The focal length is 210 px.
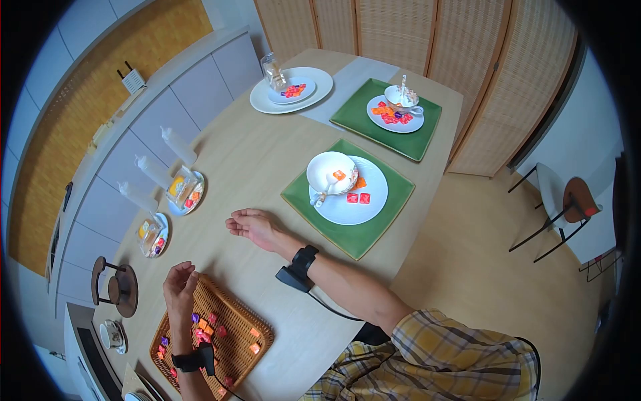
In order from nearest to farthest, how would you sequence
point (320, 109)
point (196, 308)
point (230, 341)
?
point (230, 341)
point (196, 308)
point (320, 109)

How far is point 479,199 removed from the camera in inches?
42.94

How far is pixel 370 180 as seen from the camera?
1.504 ft

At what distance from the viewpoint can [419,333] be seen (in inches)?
8.63

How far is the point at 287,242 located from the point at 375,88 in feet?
1.920

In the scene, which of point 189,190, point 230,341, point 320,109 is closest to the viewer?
point 230,341

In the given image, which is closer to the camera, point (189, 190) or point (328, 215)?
point (328, 215)

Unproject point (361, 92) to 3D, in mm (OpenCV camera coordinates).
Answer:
(155, -380, 611)

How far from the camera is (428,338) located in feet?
0.667

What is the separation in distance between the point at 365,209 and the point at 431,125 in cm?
35.7

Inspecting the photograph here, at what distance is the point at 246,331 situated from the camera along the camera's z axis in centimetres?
36.8

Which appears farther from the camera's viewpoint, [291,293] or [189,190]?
[189,190]

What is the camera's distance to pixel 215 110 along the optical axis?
1.629m

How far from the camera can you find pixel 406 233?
1.389 feet

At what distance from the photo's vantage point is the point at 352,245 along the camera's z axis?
407mm

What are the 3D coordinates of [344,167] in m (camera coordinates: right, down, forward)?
(0.065, -0.084, 0.459)

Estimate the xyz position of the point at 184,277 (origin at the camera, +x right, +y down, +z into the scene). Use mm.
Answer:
(-280, 155, 353)

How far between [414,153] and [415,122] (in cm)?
12.4

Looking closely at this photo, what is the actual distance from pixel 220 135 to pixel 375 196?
534 mm

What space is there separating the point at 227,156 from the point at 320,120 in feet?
0.982

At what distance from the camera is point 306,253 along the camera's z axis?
14.60 inches

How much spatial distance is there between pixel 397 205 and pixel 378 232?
7.7 cm

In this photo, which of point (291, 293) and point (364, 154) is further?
point (364, 154)
